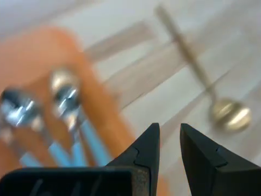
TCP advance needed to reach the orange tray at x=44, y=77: 3.6 in
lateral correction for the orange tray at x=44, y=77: left
